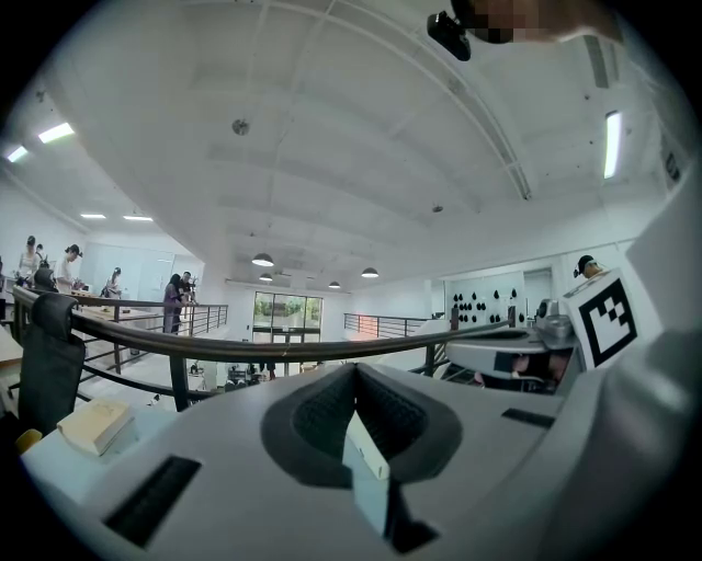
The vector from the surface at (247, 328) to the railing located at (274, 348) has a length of 7.0 metres.
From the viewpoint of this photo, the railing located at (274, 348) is 0.6 metres away.
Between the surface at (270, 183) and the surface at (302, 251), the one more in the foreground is the surface at (270, 183).
